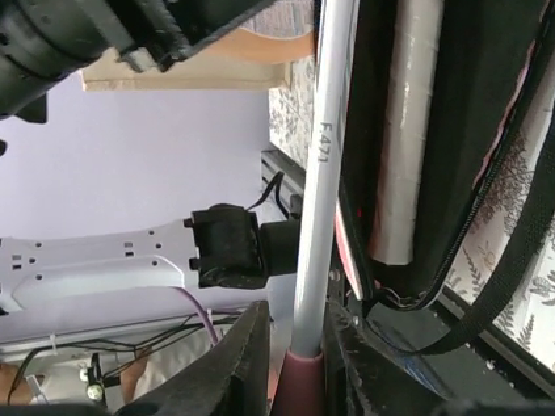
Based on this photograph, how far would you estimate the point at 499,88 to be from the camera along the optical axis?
9.86 inches

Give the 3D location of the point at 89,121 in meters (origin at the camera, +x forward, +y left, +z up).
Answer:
(0.780, 0.277, 0.127)

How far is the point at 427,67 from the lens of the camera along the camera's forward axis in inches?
11.44

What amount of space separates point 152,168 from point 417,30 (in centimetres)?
61.0

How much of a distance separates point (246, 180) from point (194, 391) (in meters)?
0.81

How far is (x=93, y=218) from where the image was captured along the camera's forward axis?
82.4 cm

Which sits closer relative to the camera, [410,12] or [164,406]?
[164,406]

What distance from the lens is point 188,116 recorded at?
81.8 centimetres

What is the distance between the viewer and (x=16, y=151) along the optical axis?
763mm

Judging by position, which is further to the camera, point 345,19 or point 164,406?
point 345,19

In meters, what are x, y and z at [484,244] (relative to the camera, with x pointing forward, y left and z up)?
(0.300, -0.123, -0.022)

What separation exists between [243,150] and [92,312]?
380 mm

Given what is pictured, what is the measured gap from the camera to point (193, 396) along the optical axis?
0.08 m

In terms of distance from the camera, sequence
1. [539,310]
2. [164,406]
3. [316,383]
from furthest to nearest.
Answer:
1. [539,310]
2. [316,383]
3. [164,406]

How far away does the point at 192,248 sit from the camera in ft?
1.75

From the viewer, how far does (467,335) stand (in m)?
0.29

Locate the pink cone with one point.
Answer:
[297, 408]

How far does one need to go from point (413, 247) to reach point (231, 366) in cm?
26.0
